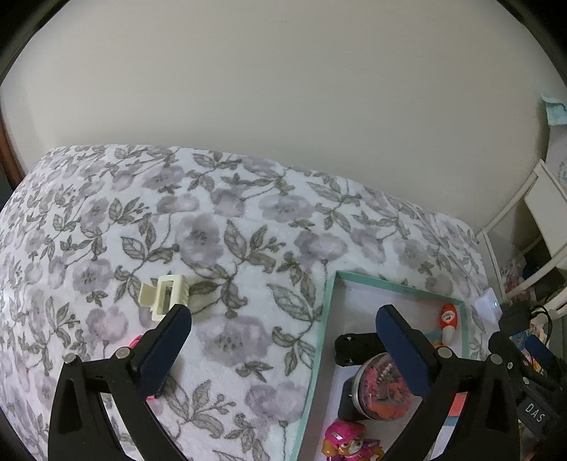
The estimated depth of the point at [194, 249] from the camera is 25.4 centimetres.
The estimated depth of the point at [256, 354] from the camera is 20.0 centimetres.
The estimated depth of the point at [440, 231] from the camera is 35.3 centimetres.
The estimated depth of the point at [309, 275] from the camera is 26.0 centimetres.
